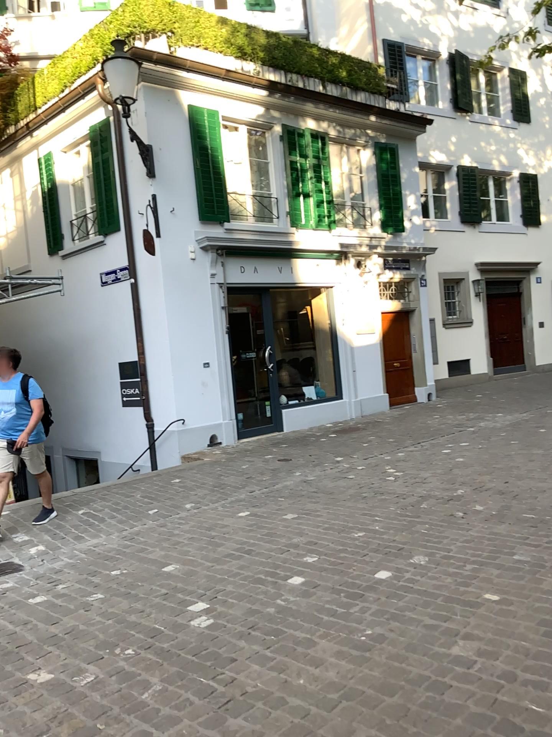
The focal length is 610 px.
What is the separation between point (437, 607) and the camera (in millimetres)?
3023

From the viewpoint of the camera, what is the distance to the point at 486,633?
2707mm

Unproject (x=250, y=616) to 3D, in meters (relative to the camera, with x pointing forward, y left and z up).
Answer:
(3.19, 0.13, -1.33)

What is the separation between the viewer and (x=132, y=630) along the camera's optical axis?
10.3ft

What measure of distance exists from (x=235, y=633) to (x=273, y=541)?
5.10 feet

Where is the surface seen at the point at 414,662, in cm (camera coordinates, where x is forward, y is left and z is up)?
(253, -57, -124)

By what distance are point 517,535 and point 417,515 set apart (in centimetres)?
89

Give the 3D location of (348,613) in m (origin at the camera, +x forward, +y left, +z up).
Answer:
(3.09, -0.37, -1.27)

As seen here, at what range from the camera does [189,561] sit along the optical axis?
14.1 feet

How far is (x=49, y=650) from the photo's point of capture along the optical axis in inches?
118

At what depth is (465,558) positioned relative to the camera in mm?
3646

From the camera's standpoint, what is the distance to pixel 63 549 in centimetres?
500

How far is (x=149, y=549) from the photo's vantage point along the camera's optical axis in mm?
4711

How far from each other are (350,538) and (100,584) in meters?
1.72

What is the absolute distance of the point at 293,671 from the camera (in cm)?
258
